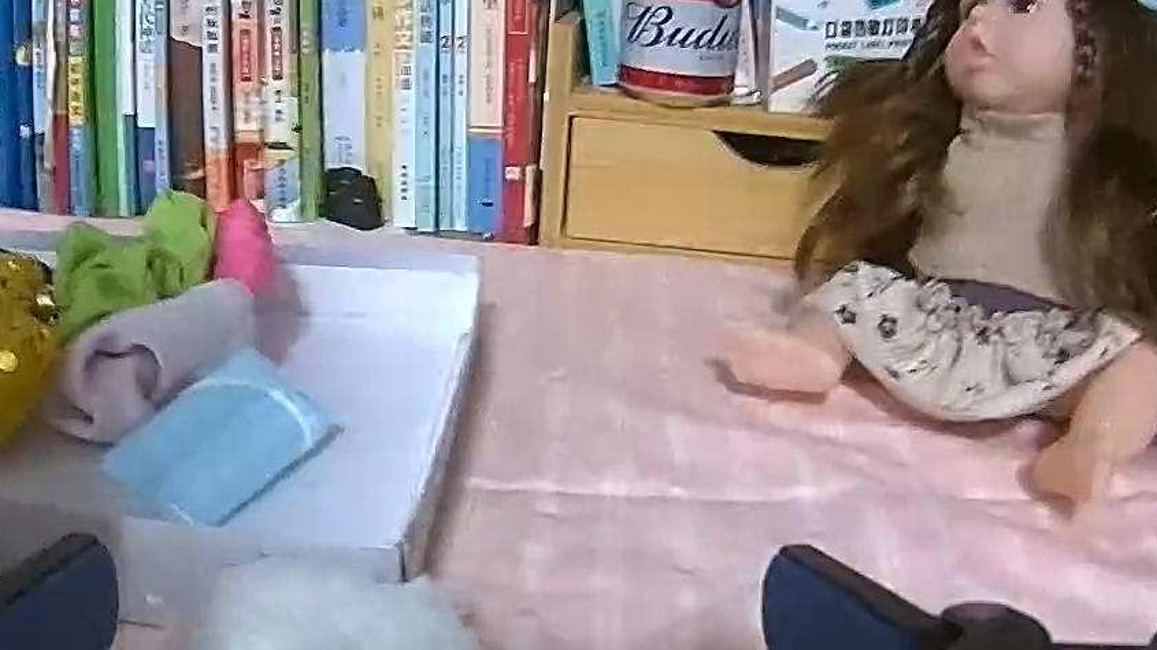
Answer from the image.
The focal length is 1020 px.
Prompt: Tapping the floral skirt on its left edge sends it which way, away from the centre or toward the centre of the image?
Response: away from the centre

Prompt: To get the floral skirt out of the picture by the longest sideways route, do I slide it left or right?
Response: left

